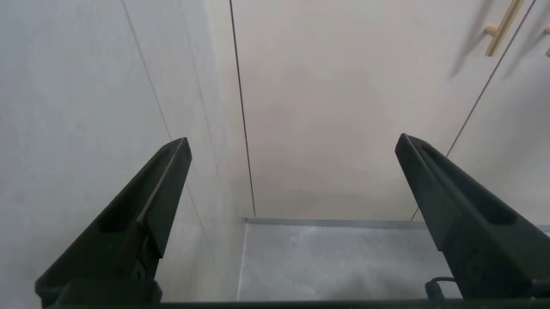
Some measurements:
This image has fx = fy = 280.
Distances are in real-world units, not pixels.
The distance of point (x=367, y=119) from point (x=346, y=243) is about 36.9 centimeters.
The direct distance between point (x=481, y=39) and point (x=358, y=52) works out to 19.4 centimeters.
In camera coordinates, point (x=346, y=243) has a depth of 74.5 centimeters.
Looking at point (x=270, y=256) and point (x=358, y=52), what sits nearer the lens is point (x=358, y=52).
